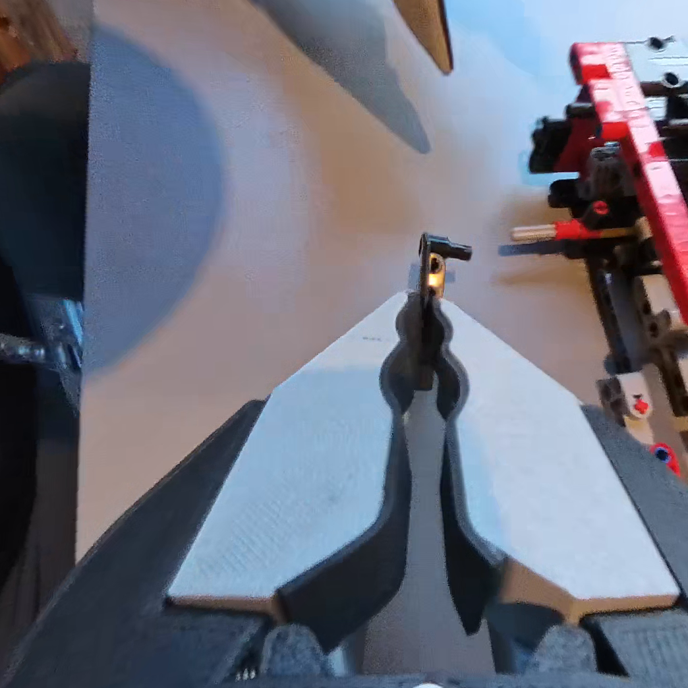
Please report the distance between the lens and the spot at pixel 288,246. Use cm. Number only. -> 20
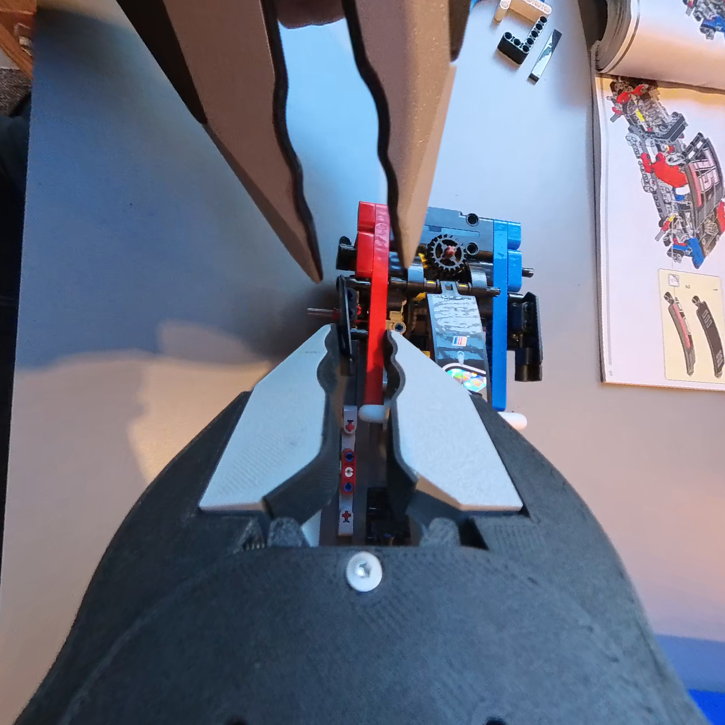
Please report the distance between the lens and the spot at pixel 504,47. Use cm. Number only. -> 23
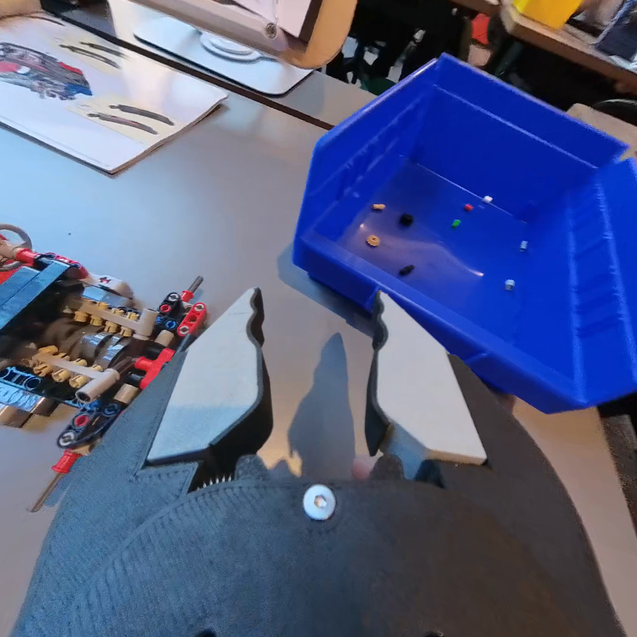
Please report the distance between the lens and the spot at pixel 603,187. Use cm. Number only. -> 26
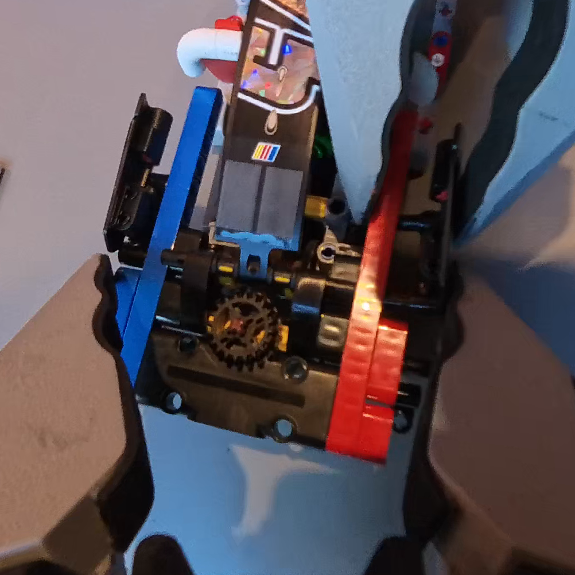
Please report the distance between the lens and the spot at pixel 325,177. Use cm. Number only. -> 14
